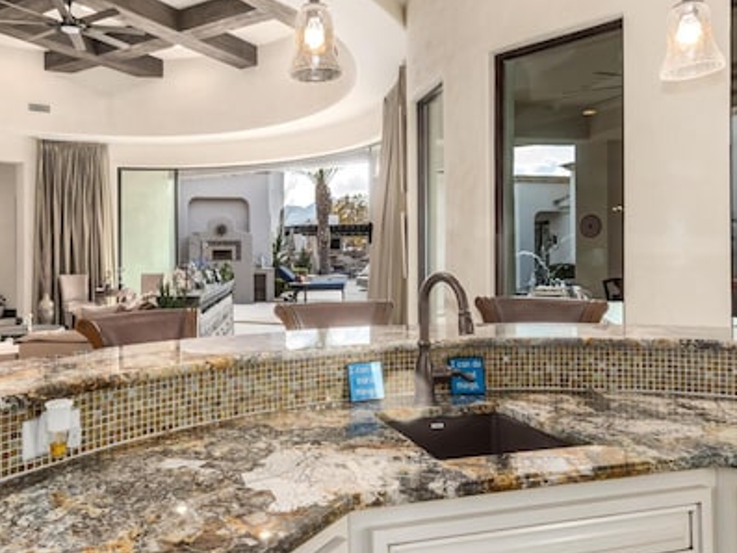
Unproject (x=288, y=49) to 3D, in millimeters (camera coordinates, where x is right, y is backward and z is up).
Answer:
(-940, -7099, 2648)

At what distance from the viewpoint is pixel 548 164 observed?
11.8 feet

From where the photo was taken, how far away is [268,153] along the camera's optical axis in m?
8.41

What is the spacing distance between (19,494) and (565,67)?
3.25 meters

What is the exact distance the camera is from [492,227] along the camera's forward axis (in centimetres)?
361

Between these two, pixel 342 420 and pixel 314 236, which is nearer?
pixel 342 420

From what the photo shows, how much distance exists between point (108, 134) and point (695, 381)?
7.84 m

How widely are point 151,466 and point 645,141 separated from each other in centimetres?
261

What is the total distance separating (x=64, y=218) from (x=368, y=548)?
8083 mm

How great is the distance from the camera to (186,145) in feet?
28.2

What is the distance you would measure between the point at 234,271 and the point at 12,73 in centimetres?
828

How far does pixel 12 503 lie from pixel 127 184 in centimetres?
839

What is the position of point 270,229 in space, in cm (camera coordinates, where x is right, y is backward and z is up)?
(-266, -1638, 127)

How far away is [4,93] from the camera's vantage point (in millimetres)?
7090

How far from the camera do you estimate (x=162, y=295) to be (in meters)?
5.03

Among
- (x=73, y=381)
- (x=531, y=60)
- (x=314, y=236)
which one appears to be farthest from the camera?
(x=314, y=236)

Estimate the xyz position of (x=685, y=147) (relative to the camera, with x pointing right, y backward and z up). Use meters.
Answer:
(1.38, -2.85, 0.57)

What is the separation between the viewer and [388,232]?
5.70 meters

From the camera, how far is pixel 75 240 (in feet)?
26.3

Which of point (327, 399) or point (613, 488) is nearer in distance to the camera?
point (613, 488)

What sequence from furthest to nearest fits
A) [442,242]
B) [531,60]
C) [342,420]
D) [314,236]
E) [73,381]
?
[314,236]
[442,242]
[531,60]
[342,420]
[73,381]

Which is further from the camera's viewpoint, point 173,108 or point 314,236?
point 314,236

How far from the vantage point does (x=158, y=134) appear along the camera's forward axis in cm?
806
